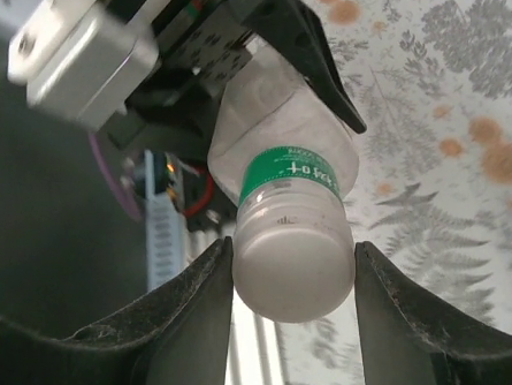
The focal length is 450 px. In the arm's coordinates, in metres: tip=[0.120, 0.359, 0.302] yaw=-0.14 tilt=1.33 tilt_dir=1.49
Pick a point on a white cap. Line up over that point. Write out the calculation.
White cap: at (291, 271)
Where the gripper would land: (296, 248)
Error right in the image ≈ 0.000 m
Error up in the image ≈ -0.010 m
Image right, in the arm's axes = (cos(yaw), sin(yaw)) = (cos(-0.14), sin(-0.14)) = (0.990, -0.140)
Image up, in the arm's axes = (-sin(yaw), cos(yaw)) = (0.140, 0.990)
Move = error right * image right + error up * image up = 0.000 * (0.990, -0.140) + (-0.010) * (0.140, 0.990) = (-0.001, -0.010) m
Goal = tip + move = (0.120, 0.359) + (-0.001, -0.010) = (0.119, 0.349) m
Distance to move = sqrt((-0.001)^2 + (-0.010)^2) = 0.010 m
Already lined up (within 0.02 m)? 0.010 < 0.02, so yes
